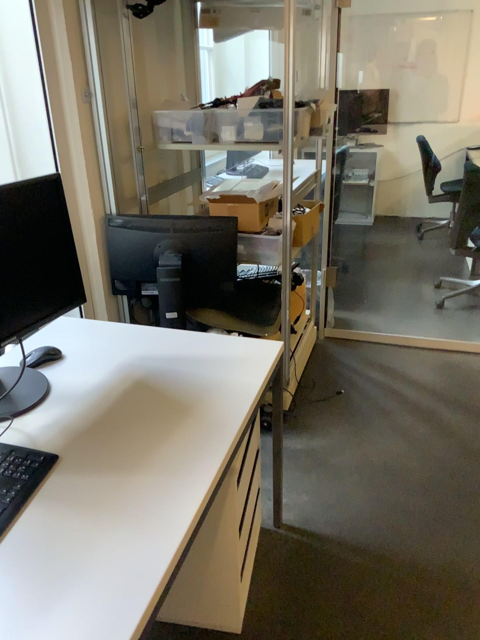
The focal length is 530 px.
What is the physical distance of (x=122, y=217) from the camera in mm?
2260

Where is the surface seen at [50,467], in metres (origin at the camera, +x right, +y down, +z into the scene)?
(-0.40, 0.32, 1.11)

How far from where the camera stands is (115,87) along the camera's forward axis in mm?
2156

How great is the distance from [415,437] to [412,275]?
2099 mm

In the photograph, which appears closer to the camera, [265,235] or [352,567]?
[352,567]

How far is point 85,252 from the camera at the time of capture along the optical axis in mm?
2229

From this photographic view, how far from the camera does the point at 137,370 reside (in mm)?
1473

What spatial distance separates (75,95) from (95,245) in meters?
0.59

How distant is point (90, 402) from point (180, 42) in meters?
2.23

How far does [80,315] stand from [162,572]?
1453 millimetres

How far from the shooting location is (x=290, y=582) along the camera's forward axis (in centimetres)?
168

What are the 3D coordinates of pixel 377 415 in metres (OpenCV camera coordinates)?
(0.65, 0.48, 2.49)

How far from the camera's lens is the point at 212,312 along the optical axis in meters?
2.44

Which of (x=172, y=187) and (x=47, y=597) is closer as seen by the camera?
(x=47, y=597)

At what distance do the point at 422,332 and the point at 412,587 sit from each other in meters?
1.80

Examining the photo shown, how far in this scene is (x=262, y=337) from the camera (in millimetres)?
2297

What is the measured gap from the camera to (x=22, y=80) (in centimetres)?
201

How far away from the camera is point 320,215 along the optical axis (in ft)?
9.60

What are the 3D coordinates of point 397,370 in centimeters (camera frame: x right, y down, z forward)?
(85, 31, 286)

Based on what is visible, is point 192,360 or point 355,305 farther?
point 355,305

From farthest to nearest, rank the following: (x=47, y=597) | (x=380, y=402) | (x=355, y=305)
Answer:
(x=355, y=305) → (x=380, y=402) → (x=47, y=597)

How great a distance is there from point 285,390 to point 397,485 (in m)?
0.66

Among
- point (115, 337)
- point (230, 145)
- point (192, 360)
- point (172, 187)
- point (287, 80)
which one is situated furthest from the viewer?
point (172, 187)
